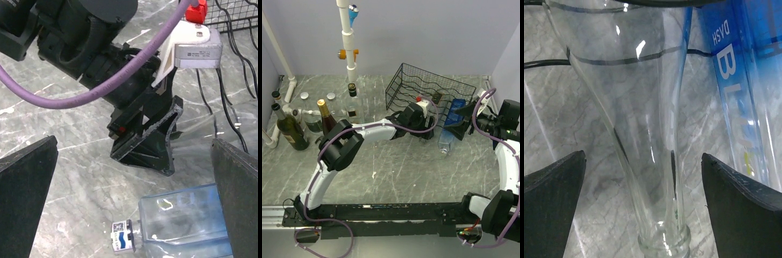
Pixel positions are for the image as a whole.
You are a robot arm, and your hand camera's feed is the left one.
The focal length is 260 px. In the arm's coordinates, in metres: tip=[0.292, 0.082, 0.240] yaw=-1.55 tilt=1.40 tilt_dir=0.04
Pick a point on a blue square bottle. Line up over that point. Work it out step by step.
Blue square bottle: at (183, 222)
Spot straight below the gripper: (152, 202)
Gap right in the picture: about 0.033 m
Gap up in the picture: about -0.021 m
Picture right, in the arm's axes = (cos(yaw), sin(yaw)) = (cos(-1.55), sin(-1.55)) = (0.021, -1.000)
Picture up, in the arm's axes = (-sin(yaw), cos(yaw)) = (1.000, 0.021)
Move = gap right * picture right + gap up * picture up = 0.033 * (0.021, -1.000) + (-0.021) * (1.000, 0.021) = (-0.020, -0.033) m
Target = tip + move = (0.292, 0.082) + (-0.020, -0.033) = (0.272, 0.049) m
Length of the move = sqrt((-0.020)^2 + (-0.033)^2) = 0.039 m
Lined up before moving (within 0.02 m)? 0.039 >= 0.02, so no
